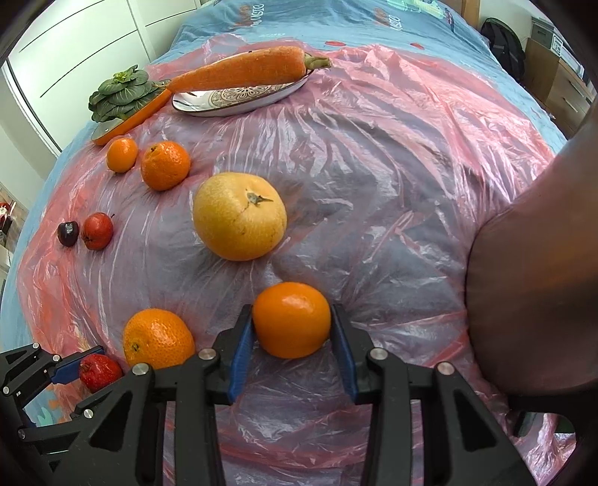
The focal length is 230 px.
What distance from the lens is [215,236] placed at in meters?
0.112

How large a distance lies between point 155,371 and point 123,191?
190 mm

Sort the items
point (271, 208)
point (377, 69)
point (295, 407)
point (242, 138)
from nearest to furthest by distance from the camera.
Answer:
1. point (295, 407)
2. point (271, 208)
3. point (242, 138)
4. point (377, 69)

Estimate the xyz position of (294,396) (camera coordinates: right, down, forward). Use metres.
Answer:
(0.001, 0.071, 0.095)

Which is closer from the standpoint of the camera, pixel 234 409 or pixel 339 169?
pixel 234 409

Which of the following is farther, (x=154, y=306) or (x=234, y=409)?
(x=154, y=306)

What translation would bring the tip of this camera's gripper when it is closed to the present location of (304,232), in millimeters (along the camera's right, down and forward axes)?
(6, -47, 1)

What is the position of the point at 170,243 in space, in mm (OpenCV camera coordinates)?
(-83, -5, 140)

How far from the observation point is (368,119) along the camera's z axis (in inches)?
6.29

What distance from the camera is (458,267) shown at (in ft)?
0.371

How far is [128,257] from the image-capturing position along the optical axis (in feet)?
0.461

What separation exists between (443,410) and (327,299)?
77 mm

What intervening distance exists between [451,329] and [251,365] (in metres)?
0.111

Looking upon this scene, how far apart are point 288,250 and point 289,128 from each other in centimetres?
11.1

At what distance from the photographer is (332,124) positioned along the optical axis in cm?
16.4

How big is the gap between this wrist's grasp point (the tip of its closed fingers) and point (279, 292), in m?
0.033

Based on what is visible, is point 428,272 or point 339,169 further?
point 339,169

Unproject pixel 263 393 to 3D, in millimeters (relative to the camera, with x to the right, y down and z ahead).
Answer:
(-15, 70, 97)

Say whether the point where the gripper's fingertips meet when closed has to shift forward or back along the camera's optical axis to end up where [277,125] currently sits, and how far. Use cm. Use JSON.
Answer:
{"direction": "forward", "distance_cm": 4.7}

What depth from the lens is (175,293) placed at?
0.126 m

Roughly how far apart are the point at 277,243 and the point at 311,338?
5.5 cm

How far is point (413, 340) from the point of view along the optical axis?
0.325ft

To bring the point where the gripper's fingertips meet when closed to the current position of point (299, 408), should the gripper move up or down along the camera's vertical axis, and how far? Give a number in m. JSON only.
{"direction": "down", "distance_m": 0.040}

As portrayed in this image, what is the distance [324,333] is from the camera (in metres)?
0.101

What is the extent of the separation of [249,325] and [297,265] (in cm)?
4.0

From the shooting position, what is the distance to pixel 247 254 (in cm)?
11.8

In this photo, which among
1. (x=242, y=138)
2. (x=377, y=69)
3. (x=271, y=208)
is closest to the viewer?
(x=271, y=208)
